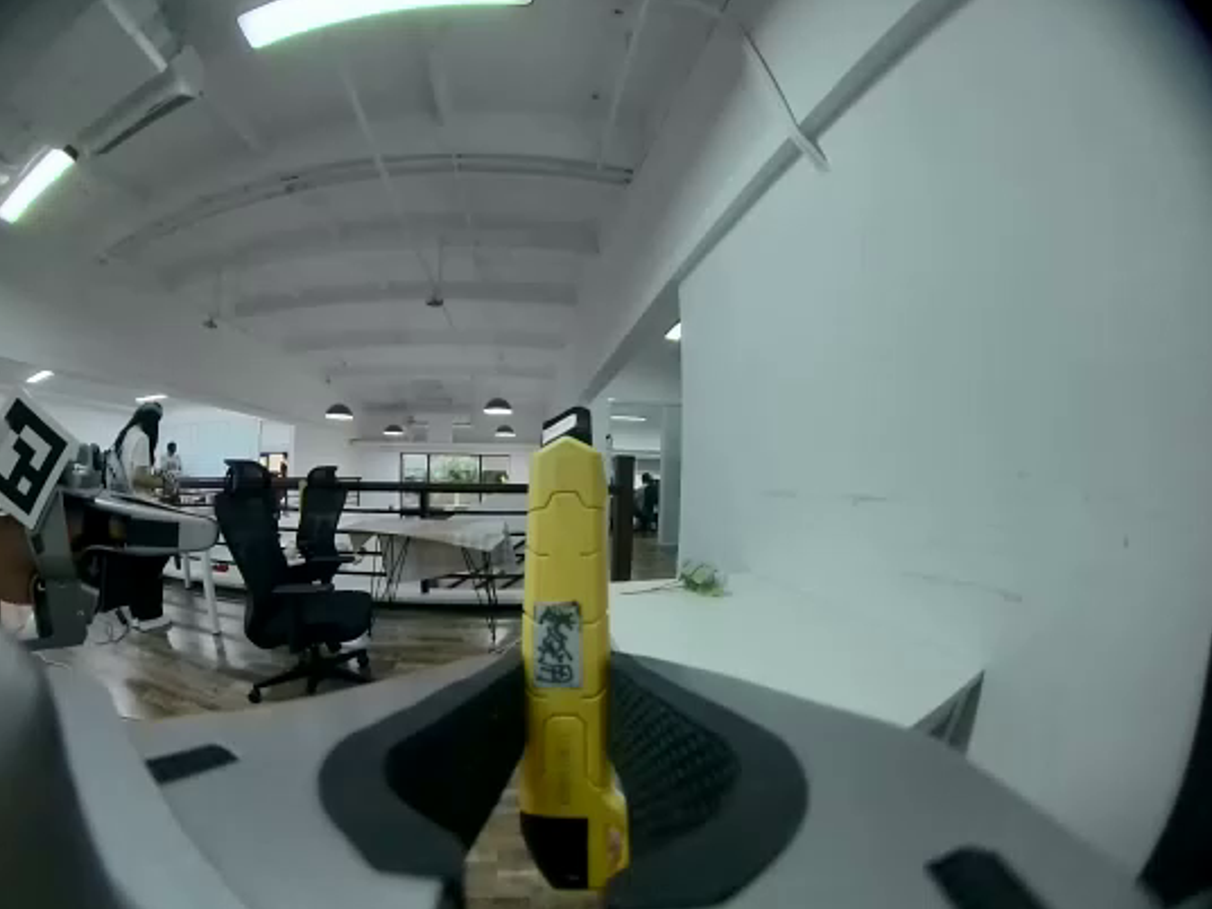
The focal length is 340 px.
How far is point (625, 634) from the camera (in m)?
0.69
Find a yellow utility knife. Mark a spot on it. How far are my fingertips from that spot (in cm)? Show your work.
Where the fingertips would meet: at (545, 647), depth ≈ 10.7 cm
Yellow utility knife: at (566, 632), depth ≈ 10.1 cm
Forward = object depth − fingertip depth = 10.1 − 10.7 = -0.6 cm
Right of the fingertips ≈ 0.7 cm
Down from the fingertips ≈ -0.8 cm
Total distance = √(forward² + right² + down²) = √((-0.6)² + 0.7² + (-0.8)²) = 1.2 cm
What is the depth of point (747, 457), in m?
1.17
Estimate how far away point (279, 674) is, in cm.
129.2
